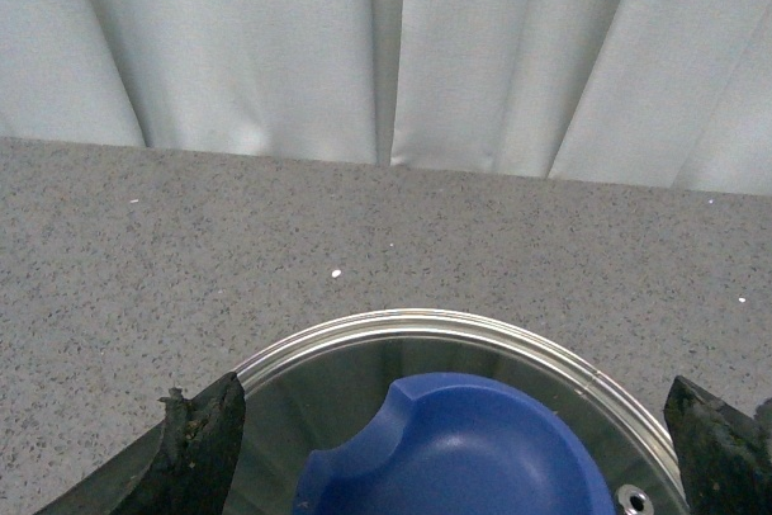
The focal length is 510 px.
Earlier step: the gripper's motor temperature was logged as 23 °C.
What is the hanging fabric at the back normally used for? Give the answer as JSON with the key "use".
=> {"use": "covering or screening off an area"}
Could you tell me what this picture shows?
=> A blue bowl-like object with a notch in its rim sits inside a round, shiny metal container on a speckled grey surface, with dark gripper fingers on either side and pale hanging fabric behind.
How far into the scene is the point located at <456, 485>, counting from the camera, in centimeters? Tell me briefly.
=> Maybe 10.0 centimetres.
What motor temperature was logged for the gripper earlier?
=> 23 °C
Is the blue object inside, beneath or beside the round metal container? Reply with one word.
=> Inside
